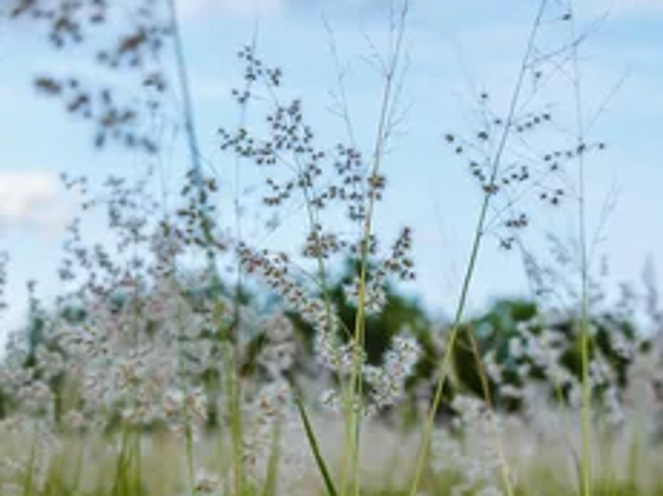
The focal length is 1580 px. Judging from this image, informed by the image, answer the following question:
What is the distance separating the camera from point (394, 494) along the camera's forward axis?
26.1ft

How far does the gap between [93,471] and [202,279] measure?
4.32 metres

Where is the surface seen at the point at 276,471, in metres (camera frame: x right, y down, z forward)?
(-0.12, 0.51, 3.61)

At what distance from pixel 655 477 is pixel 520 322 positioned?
662 centimetres

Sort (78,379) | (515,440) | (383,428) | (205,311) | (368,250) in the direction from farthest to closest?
(383,428)
(515,440)
(78,379)
(205,311)
(368,250)

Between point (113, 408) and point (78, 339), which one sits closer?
point (78, 339)

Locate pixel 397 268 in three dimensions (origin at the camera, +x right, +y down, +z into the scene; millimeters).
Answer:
(101, 32, 2494)

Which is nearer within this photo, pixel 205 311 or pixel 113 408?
pixel 205 311

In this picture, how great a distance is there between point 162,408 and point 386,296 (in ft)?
1.71

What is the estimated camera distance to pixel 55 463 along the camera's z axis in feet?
12.0

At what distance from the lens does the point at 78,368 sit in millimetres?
3300

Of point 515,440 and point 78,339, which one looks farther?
point 515,440

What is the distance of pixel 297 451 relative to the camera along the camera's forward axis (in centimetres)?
363

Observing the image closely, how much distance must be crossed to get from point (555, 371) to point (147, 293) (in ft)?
3.99

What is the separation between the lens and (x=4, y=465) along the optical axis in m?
3.24

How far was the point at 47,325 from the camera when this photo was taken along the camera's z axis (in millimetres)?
3306

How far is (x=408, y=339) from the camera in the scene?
2.49m

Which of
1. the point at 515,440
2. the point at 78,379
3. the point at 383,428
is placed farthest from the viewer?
the point at 383,428

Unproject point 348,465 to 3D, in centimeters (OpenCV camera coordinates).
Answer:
(2, 31, 227)

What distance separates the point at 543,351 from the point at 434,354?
218 cm

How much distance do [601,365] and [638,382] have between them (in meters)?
2.76

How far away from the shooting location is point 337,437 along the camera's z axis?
7223 millimetres

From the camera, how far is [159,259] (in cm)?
292
